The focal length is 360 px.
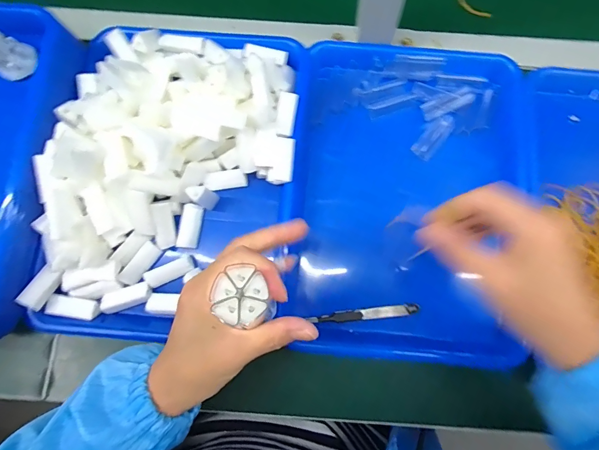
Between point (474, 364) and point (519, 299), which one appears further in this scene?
point (474, 364)

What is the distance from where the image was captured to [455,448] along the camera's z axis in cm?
97.5

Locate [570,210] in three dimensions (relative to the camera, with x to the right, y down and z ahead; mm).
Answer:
(293, -17, 364)

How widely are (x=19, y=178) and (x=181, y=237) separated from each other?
15.3cm

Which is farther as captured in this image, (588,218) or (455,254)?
(588,218)

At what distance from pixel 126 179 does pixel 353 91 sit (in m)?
0.25

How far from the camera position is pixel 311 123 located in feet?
1.28

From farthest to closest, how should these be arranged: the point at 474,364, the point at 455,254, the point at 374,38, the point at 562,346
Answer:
the point at 374,38
the point at 474,364
the point at 455,254
the point at 562,346

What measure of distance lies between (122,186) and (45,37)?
0.18 metres

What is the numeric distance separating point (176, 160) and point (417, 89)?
0.894 feet

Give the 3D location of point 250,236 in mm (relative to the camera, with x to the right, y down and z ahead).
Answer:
(-38, 8, 295)

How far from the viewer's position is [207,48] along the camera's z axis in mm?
399

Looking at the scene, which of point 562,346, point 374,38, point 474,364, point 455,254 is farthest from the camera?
point 374,38

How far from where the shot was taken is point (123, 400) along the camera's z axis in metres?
0.28

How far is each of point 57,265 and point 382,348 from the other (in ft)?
1.03

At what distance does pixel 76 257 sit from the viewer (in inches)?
13.74

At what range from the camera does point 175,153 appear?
358 millimetres

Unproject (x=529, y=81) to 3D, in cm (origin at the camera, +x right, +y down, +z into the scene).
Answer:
(25.8, -16.1, 37.2)

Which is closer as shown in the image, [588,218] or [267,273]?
[267,273]

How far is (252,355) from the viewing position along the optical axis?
0.26m

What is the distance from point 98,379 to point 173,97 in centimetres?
25.5

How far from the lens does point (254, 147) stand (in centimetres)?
36.9

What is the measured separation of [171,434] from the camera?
27.8 centimetres
